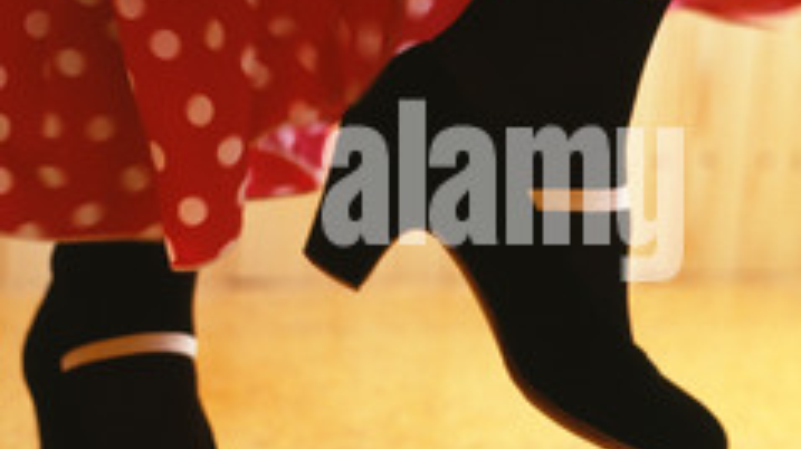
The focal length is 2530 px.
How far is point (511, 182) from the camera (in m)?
1.137
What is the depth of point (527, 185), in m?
1.140
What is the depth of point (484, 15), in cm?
111.4
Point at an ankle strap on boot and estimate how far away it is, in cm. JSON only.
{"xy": [129, 350], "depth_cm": 117.5}
